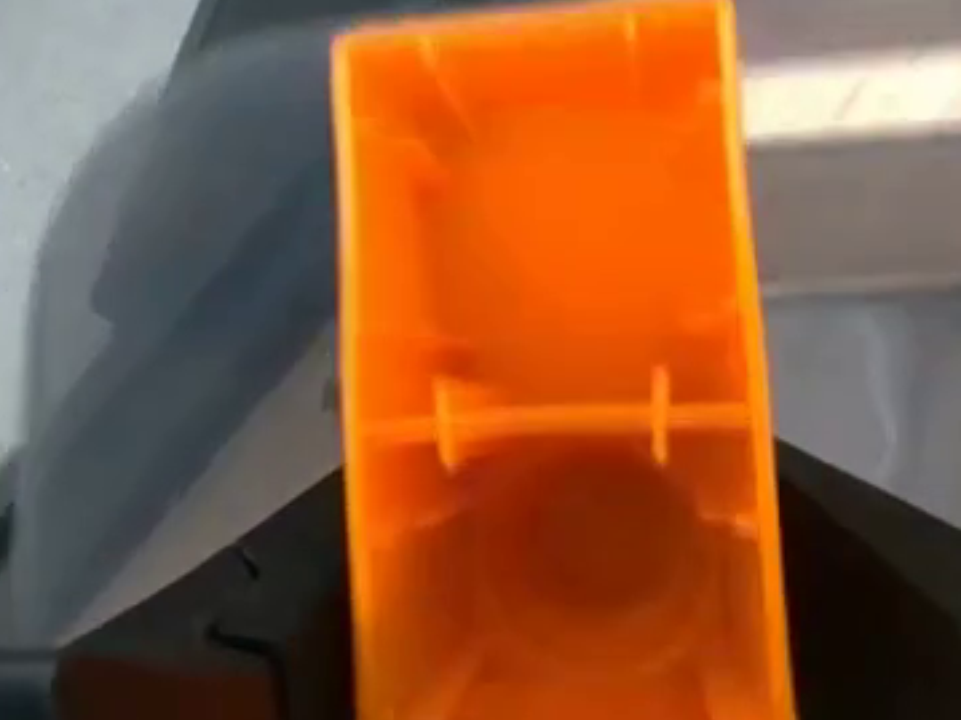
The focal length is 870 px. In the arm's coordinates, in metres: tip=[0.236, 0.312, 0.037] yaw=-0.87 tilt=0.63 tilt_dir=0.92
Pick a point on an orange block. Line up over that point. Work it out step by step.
Orange block: at (544, 279)
Going straight down, the gripper lands at: (566, 462)
Gap right in the picture ≈ 0.000 m
Gap up in the picture ≈ 0.016 m
Picture right, in the arm's axes = (cos(yaw), sin(yaw)) = (cos(-0.87), sin(-0.87)) = (0.645, -0.764)
Picture up, in the arm's axes = (-sin(yaw), cos(yaw)) = (0.764, 0.645)
Move = gap right × picture right + gap up × picture up = 0.000 × (0.645, -0.764) + 0.016 × (0.764, 0.645) = (0.012, 0.010) m
New position = tip + move = (0.236, 0.312) + (0.012, 0.010) = (0.248, 0.322) m
Length of the move = √(0.012² + 0.010²) = 0.016 m
Lined up already (within 0.02 m)? 0.016 < 0.02, so yes
